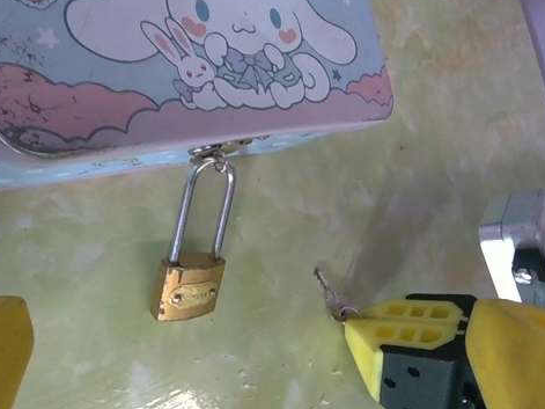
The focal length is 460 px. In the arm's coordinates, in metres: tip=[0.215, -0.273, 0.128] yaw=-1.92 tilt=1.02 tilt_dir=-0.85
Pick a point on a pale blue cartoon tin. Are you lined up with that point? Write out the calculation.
Pale blue cartoon tin: at (46, 46)
Spot straight below the gripper: (73, 297)
Error right in the image ≈ -0.040 m
Error up in the image ≈ 0.063 m
Image right, in the arm's axes = (cos(yaw), sin(yaw)) = (cos(-1.92), sin(-1.92)) = (-0.342, -0.940)
Image up, in the arm's axes = (-sin(yaw), cos(yaw)) = (0.940, -0.342)
Move = error right * image right + error up * image up = -0.040 * (-0.342, -0.940) + 0.063 * (0.940, -0.342) = (0.073, 0.016) m
Target = tip + move = (0.215, -0.273) + (0.073, 0.016) = (0.288, -0.257) m
Length of the move = sqrt(0.073^2 + 0.016^2) = 0.075 m
Lined up (within 0.02 m)? 0.075 >= 0.02, so no
